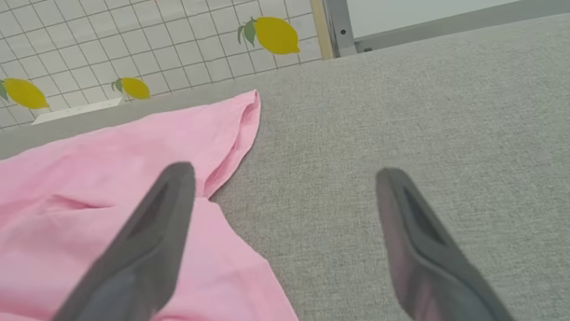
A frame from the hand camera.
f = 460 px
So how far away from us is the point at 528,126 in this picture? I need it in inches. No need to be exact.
11 inches
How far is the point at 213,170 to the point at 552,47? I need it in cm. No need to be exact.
28 centimetres
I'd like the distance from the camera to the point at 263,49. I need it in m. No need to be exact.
0.93 metres
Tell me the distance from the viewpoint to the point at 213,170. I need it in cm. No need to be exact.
30 centimetres
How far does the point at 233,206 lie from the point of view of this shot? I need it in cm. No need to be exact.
29 centimetres
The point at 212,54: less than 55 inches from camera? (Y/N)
Y
